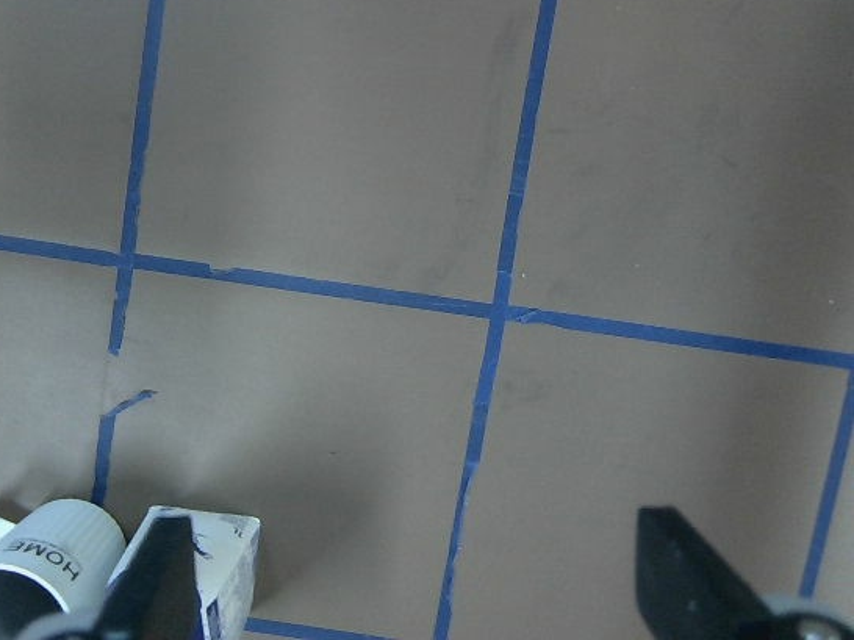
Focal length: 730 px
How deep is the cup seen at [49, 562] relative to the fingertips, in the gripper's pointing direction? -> Something like 0.237m.
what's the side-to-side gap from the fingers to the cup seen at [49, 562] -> For the cup seen at [49, 562]: 0.187m to the left.
